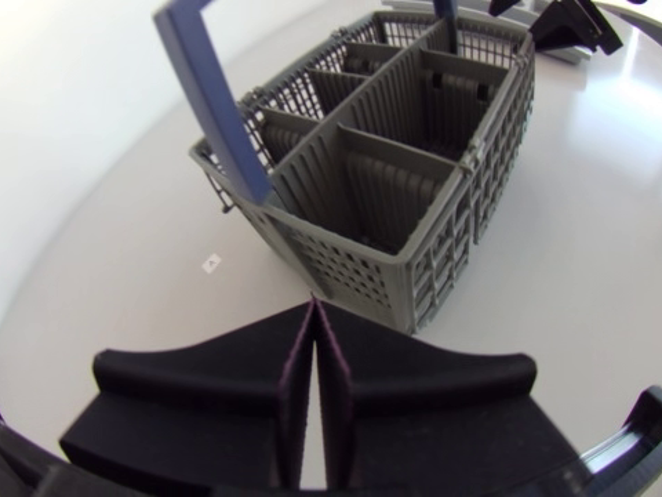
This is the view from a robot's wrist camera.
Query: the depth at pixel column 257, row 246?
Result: About 27.3 cm from the camera.
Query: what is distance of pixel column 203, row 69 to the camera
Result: Its depth is about 8.4 cm.
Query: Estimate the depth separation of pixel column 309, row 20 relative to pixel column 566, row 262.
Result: By about 38.4 cm.
